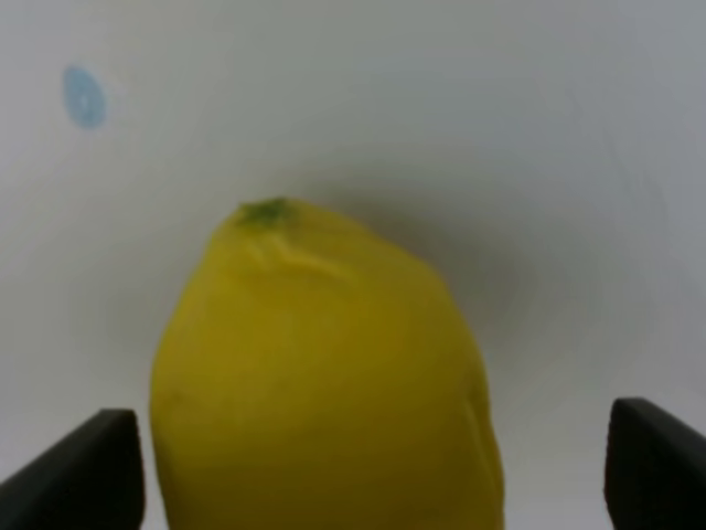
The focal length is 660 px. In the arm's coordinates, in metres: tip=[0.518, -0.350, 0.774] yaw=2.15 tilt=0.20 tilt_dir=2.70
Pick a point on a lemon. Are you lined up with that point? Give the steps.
Lemon: at (327, 374)
Spot straight below the gripper: (377, 440)
Gap right in the picture: about -0.010 m
Gap up in the picture: about 0.019 m
Picture right, in the arm's axes = (cos(yaw), sin(yaw)) = (cos(2.15), sin(2.15)) = (-0.547, 0.837)
Picture up, in the arm's axes = (-sin(yaw), cos(yaw)) = (-0.837, -0.547)
Move = gap right * picture right + gap up * picture up = -0.010 * (-0.547, 0.837) + 0.019 * (-0.837, -0.547) = (-0.010, -0.019) m
New position = tip + move = (0.518, -0.350) + (-0.010, -0.019) = (0.508, -0.369) m
Length of the move = sqrt((-0.010)^2 + (-0.019)^2) = 0.021 m
Lined up (within 0.02 m)? 0.021 >= 0.02, so no
